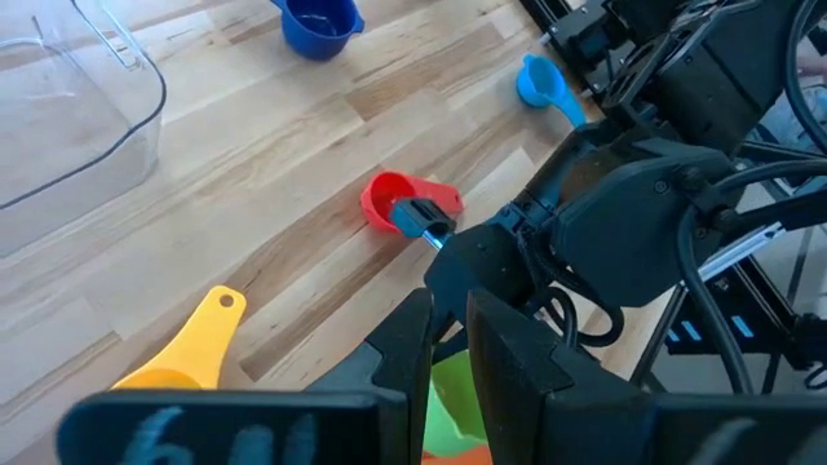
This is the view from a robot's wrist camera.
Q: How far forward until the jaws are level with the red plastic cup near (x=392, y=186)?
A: roughly 32.6 centimetres
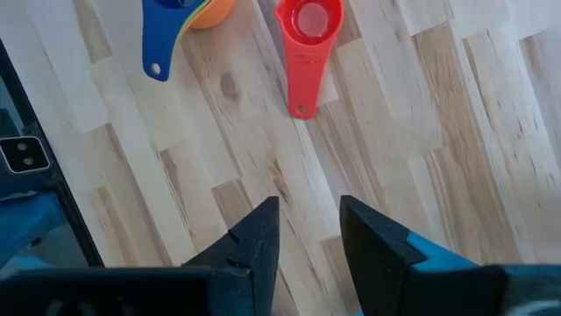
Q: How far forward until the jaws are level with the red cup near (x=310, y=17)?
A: roughly 22.8 centimetres
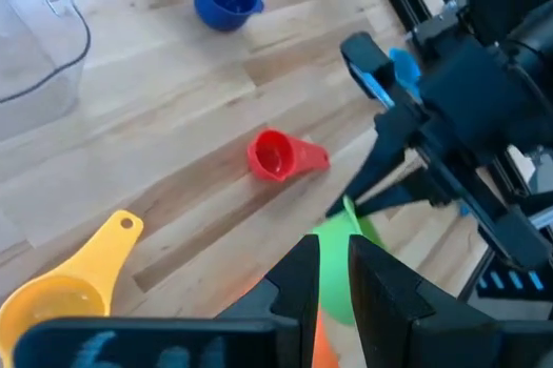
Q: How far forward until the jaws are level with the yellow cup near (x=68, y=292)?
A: roughly 13.9 centimetres
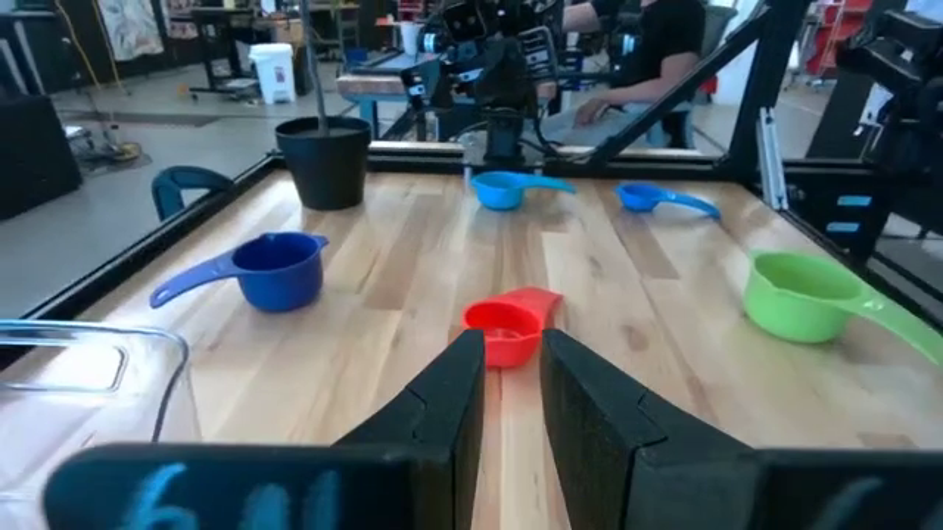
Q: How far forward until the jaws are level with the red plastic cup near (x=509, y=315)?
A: roughly 25.0 centimetres
